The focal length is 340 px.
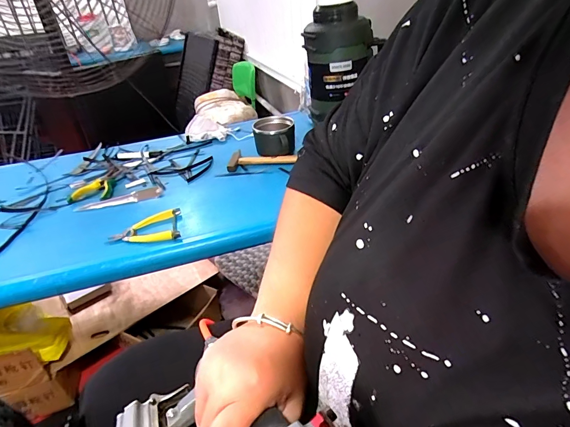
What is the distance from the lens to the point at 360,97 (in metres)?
0.309

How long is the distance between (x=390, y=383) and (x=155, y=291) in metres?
0.973

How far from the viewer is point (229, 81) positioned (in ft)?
7.341

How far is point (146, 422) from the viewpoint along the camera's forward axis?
0.308 metres

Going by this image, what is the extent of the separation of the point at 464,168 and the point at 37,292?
2.144ft

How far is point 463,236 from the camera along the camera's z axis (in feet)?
0.574

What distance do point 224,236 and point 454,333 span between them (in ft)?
1.657

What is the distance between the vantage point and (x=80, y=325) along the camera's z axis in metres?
0.979

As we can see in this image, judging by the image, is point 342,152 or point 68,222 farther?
point 68,222

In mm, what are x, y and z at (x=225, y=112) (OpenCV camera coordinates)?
(-323, -551, 1881)

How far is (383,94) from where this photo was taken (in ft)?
0.922

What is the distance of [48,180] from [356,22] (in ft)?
2.803

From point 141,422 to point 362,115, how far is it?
1.114 feet

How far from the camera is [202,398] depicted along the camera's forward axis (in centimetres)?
24.7

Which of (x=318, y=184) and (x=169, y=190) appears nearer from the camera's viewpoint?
(x=318, y=184)

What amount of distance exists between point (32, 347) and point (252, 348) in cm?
82.3

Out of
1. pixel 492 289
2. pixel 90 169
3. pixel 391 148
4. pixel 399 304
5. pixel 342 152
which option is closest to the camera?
pixel 492 289

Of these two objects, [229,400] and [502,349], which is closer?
[502,349]

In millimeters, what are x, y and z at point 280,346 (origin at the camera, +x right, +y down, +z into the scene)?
(-3, 101, 261)

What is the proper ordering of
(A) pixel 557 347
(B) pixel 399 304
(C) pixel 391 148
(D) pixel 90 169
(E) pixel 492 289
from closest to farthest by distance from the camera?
(A) pixel 557 347 → (E) pixel 492 289 → (B) pixel 399 304 → (C) pixel 391 148 → (D) pixel 90 169

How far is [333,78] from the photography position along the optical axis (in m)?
0.769

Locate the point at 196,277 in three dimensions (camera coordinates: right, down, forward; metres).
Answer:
(-0.276, 0.200, 1.080)

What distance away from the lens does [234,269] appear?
108.4cm
